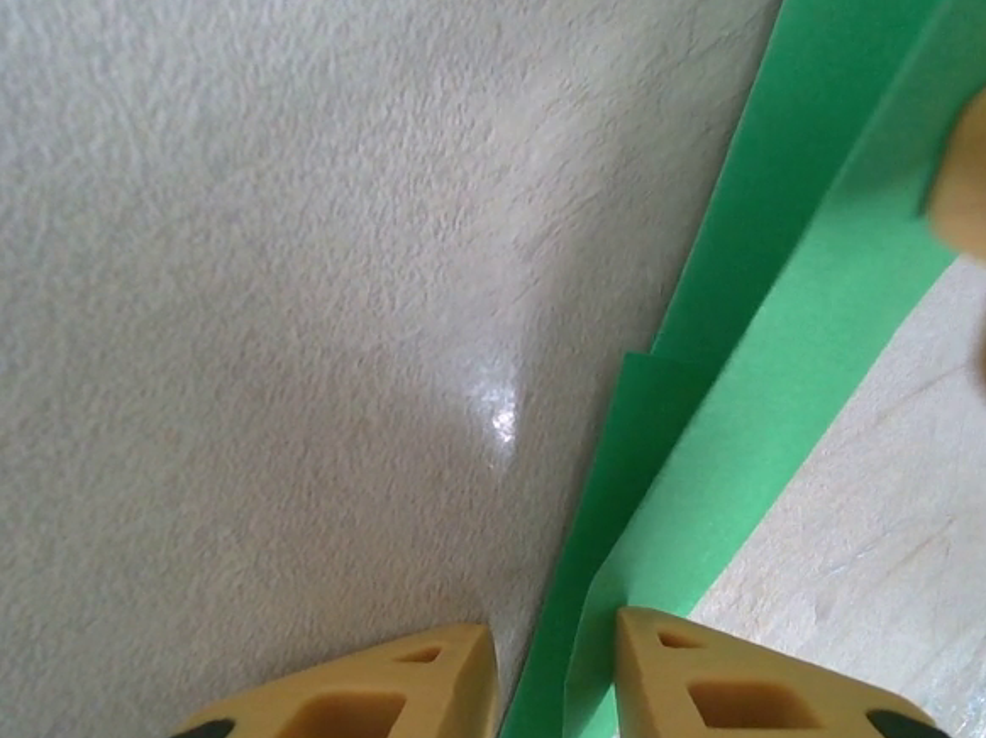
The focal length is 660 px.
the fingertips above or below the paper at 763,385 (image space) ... below
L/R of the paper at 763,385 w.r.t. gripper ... right
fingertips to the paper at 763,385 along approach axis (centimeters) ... 1.3
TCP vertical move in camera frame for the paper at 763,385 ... up
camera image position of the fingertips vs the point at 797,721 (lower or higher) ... higher
